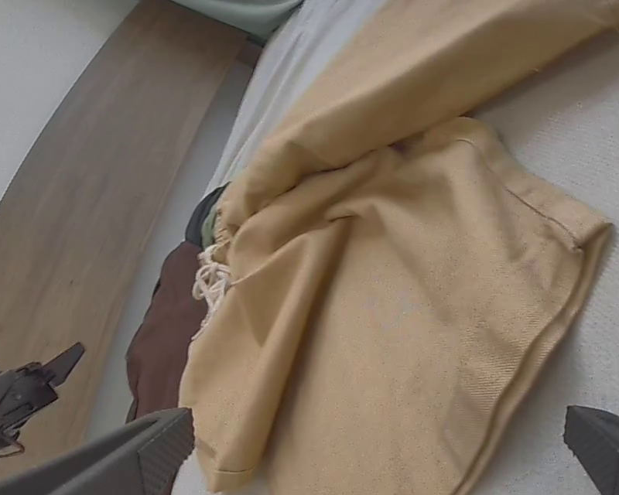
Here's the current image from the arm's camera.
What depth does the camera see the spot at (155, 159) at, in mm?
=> approx. 1097 mm
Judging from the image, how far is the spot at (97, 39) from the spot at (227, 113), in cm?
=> approx. 49.3 cm
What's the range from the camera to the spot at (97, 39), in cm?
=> approx. 112.2 cm
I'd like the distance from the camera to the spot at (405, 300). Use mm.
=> approx. 187 mm
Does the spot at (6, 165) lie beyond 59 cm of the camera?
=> yes
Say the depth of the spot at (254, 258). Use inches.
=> approx. 11.6 in
